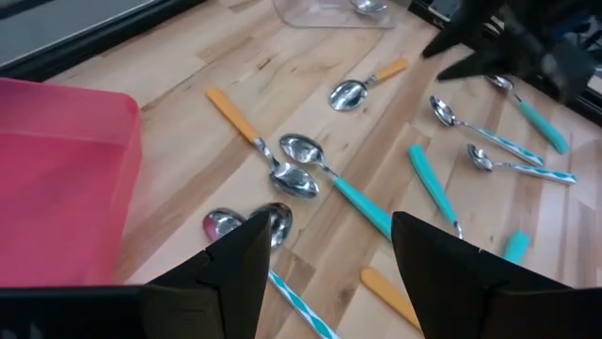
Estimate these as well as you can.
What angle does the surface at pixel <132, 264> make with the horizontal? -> Around 0 deg.
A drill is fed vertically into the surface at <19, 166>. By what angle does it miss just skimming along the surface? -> Around 89 deg.
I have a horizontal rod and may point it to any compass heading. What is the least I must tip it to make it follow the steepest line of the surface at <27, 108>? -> Around 85 deg.
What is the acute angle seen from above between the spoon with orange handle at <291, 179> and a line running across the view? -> Around 46 deg.
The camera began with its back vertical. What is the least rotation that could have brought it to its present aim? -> Around 56 deg.
